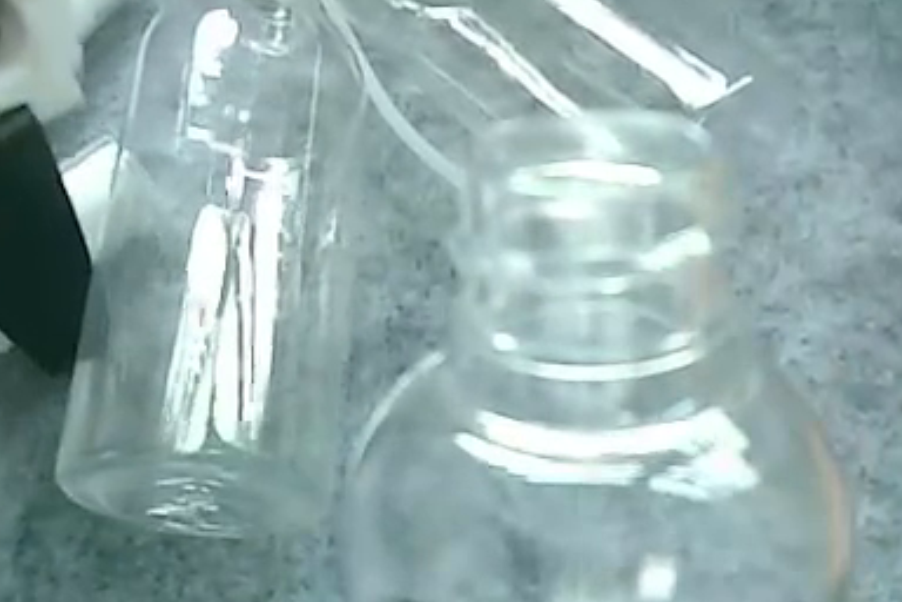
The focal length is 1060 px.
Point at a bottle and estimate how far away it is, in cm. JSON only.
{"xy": [198, 304], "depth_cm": 17.5}
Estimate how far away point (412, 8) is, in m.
0.23
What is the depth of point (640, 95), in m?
0.22
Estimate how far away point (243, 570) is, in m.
0.18
